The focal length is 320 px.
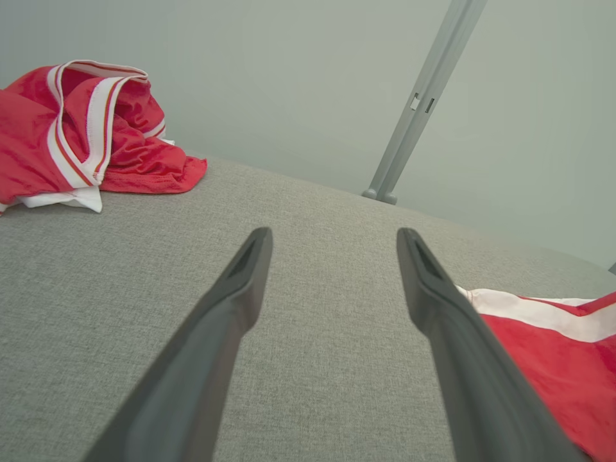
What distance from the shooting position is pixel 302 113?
67.6 centimetres

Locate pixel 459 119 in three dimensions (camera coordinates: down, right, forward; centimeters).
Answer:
(-26.1, 35.6, 69.9)

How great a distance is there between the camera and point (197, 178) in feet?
1.148

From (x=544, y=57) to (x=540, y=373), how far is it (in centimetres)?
70.1

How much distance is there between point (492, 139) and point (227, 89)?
0.628m

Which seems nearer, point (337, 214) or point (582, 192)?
point (337, 214)

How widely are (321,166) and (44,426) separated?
66.7cm

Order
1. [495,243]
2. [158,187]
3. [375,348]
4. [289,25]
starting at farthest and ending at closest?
[289,25]
[495,243]
[158,187]
[375,348]

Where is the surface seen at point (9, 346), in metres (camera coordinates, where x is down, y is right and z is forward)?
(0.065, -0.168, 0.177)

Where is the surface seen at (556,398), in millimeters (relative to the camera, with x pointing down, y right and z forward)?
(137, 202, 239)

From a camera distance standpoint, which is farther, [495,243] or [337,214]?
[495,243]

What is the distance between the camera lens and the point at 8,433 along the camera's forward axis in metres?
0.150

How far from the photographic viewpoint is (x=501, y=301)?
1.028ft

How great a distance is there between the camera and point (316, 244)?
320 millimetres

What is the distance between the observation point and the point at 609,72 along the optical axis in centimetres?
64.1

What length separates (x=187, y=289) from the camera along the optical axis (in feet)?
0.772

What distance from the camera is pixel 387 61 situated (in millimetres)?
621

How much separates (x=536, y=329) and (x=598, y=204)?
0.846m

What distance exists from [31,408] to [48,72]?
28.8 cm

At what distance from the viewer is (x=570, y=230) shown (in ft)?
2.937

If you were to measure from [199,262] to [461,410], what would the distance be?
230mm

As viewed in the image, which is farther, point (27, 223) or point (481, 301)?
point (481, 301)

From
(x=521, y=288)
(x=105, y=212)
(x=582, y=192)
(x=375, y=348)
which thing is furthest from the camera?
(x=582, y=192)
